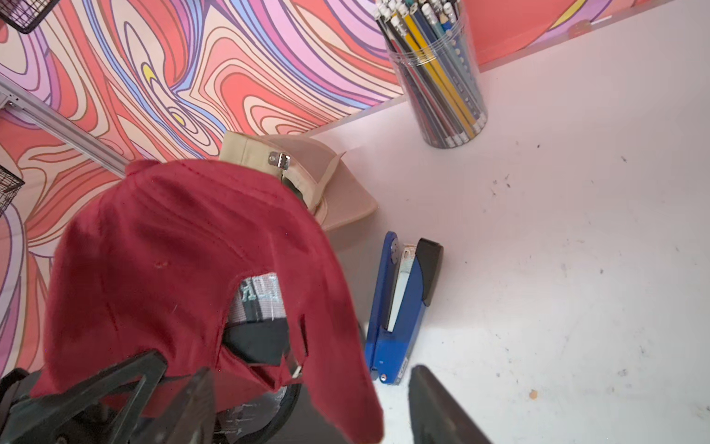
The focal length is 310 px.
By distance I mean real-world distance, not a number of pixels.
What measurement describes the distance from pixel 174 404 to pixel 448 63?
36.4 centimetres

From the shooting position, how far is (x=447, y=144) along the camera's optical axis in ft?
1.421

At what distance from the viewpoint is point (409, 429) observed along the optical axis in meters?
0.318

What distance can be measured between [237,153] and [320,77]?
219mm

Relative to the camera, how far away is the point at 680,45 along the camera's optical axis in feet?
1.215

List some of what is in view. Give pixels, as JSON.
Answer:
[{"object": "strap", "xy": [265, 369]}, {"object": "buckle", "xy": [296, 370]}]

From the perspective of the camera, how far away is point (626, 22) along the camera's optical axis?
1.353 ft

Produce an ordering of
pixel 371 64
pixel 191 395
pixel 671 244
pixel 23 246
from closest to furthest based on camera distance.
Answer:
pixel 191 395, pixel 671 244, pixel 371 64, pixel 23 246

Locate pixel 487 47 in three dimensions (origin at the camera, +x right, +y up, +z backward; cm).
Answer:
(19.1, 24.0, -47.6)

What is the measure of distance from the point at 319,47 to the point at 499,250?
386 millimetres

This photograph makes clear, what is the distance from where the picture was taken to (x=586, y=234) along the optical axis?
0.329m

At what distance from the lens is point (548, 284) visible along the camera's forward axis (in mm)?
323

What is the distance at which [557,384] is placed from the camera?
0.949 ft

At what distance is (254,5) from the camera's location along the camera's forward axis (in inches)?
17.29

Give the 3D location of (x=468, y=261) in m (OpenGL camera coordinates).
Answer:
(0.121, -0.039, -0.365)

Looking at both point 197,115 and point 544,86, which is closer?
point 544,86

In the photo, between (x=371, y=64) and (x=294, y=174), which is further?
(x=371, y=64)

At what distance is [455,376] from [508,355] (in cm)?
5.1
